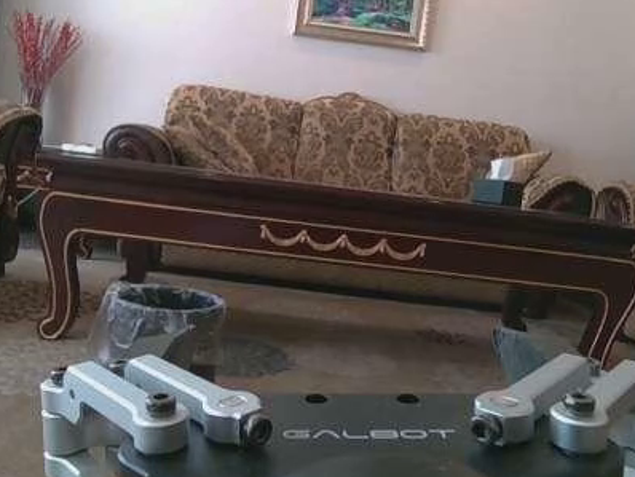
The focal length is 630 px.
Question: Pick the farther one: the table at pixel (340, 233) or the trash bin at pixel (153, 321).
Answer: table

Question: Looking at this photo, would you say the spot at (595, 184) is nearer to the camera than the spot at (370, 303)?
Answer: no

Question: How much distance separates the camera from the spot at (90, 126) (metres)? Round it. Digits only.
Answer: 3.7

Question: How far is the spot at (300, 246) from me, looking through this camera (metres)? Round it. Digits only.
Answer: 1.7

